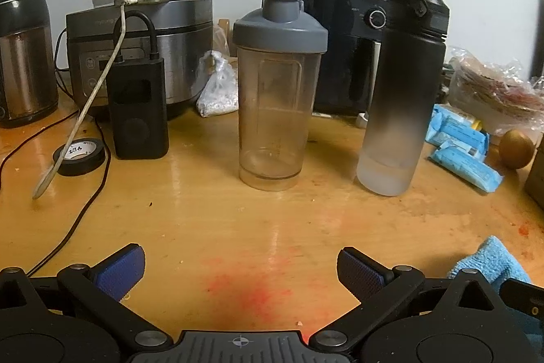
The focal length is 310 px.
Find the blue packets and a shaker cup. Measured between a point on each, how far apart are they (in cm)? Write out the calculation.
Blue packets: pixel (464, 147), depth ≈ 43.9 cm
Shaker cup: pixel (275, 90), depth ≈ 28.7 cm
Offset in the image plane ≈ 37.0 cm
Depth offset = 43.9 - 28.7 = 15.2 cm
Distance = √(offset in the image plane² + depth offset²) = √(37.0² + 15.2²) = 40.0 cm
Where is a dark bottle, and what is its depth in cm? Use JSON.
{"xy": [402, 94], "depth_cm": 28.1}
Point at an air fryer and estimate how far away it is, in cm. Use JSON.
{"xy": [341, 41], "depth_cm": 48.8}
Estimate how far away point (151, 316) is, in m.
0.204
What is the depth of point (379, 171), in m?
0.335
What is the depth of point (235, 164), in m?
0.399
